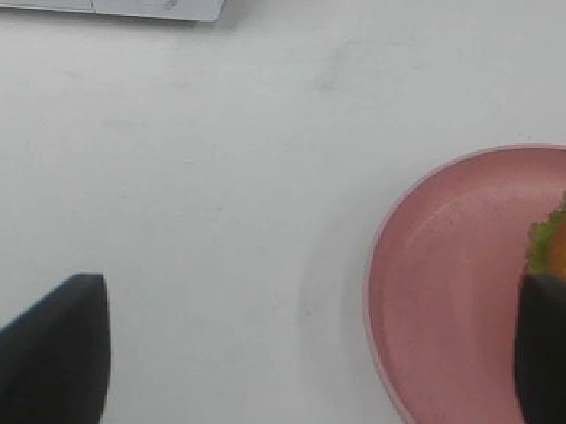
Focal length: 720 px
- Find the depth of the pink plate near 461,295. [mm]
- 382 mm
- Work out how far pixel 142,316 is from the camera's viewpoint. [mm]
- 395 mm
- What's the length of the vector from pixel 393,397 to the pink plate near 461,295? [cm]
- 7 cm
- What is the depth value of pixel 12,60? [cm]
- 52 cm
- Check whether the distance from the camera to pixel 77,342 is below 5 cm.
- no
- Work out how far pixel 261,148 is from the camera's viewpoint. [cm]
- 46 cm
